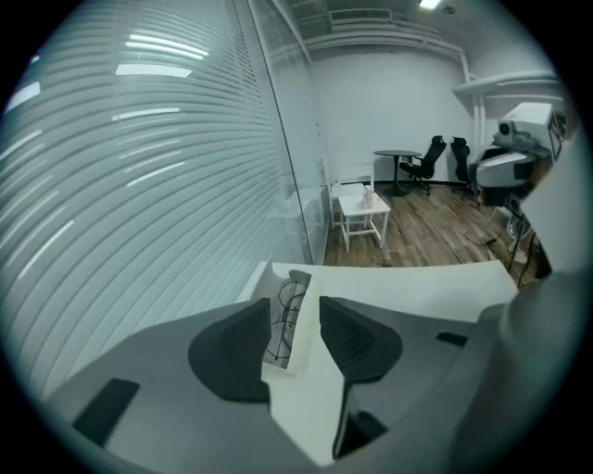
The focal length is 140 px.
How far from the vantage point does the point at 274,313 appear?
0.228 meters

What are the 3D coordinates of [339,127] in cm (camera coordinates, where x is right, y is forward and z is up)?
(76.2, 203.3, 187.0)

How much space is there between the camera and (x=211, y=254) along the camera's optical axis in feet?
0.844

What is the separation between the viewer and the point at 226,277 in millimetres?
292

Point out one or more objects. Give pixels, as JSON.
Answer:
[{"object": "open glasses case", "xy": [276, 291]}]

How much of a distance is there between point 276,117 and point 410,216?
1.908 m

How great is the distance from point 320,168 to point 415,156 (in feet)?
5.985

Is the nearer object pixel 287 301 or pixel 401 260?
pixel 287 301

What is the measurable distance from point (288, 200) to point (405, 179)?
2916mm

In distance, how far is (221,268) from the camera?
0.924 ft

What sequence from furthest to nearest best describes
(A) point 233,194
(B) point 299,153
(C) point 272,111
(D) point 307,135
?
(D) point 307,135 > (B) point 299,153 > (C) point 272,111 > (A) point 233,194

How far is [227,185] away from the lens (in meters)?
0.293

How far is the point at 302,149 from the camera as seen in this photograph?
2.575ft

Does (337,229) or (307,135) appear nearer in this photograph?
(307,135)

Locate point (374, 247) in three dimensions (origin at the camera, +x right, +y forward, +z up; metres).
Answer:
(0.772, 1.259, -0.135)

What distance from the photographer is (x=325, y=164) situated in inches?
49.74

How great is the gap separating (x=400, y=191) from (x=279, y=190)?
2408mm

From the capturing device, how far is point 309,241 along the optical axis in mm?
813
